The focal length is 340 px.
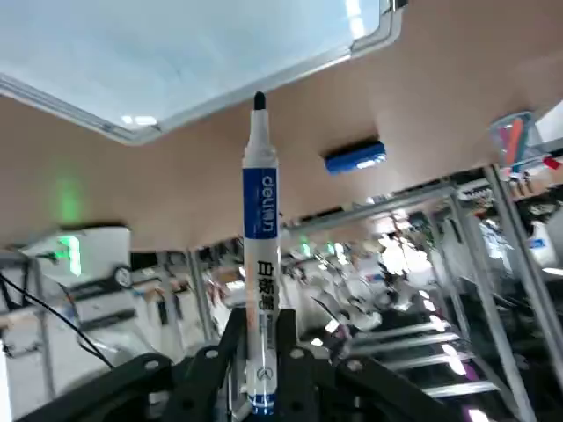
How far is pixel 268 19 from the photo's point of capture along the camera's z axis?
0.257 metres

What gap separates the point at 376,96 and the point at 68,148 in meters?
0.380

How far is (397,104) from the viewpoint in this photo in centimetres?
49.3

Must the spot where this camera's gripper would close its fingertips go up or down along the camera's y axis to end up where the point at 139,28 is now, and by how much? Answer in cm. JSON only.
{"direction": "up", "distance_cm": 18.2}

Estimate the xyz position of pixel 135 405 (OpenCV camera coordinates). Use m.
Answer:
(-0.042, 0.055, 0.098)

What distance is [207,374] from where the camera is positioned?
9.7 centimetres

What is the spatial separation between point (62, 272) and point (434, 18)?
30.99 inches

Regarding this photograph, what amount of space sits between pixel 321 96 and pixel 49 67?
0.908ft

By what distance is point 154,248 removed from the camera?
4.011ft

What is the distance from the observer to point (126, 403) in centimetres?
9.2

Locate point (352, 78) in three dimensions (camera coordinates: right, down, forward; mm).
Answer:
(79, -158, 390)

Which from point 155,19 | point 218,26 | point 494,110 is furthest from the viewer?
point 494,110

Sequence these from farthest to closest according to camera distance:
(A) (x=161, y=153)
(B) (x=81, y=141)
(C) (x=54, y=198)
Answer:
1. (C) (x=54, y=198)
2. (A) (x=161, y=153)
3. (B) (x=81, y=141)

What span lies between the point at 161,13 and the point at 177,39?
0.026 meters

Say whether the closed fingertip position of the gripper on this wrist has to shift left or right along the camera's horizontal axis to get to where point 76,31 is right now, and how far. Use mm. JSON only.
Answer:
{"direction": "left", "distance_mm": 129}

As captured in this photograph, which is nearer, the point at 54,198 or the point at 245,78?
the point at 245,78

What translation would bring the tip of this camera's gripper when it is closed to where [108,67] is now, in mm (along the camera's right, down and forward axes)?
(-129, -167, 110)

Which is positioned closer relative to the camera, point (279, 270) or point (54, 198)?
point (279, 270)

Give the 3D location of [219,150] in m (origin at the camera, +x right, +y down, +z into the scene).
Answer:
(-0.093, -0.095, 0.498)

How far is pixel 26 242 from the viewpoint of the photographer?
28.40 inches

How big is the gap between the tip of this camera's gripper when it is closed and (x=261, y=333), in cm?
1.9

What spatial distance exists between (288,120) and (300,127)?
0.124 feet

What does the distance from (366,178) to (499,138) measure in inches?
12.69

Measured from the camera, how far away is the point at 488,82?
49.8 cm

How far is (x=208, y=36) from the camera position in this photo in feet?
0.852

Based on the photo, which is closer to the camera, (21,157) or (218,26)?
(218,26)

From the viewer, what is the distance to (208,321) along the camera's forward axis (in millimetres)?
1648
